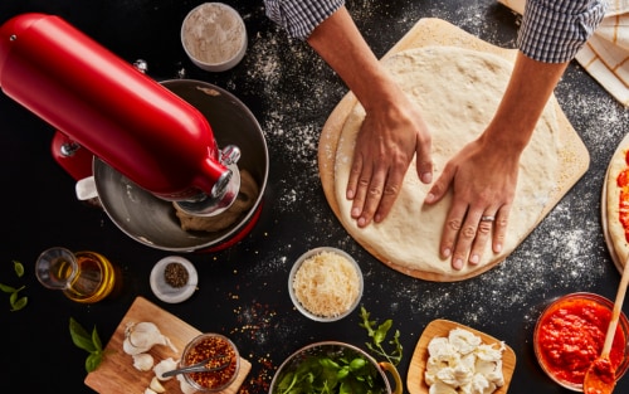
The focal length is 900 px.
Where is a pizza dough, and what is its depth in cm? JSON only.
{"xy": [450, 125], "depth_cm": 126.9}
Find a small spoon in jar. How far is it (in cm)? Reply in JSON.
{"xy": [200, 366], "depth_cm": 121.9}
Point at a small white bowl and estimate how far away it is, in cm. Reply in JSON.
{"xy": [318, 287], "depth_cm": 123.4}
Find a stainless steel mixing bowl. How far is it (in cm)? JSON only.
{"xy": [160, 212], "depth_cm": 122.0}
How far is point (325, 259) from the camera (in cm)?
124.8
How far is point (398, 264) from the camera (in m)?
1.261
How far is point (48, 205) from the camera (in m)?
1.313
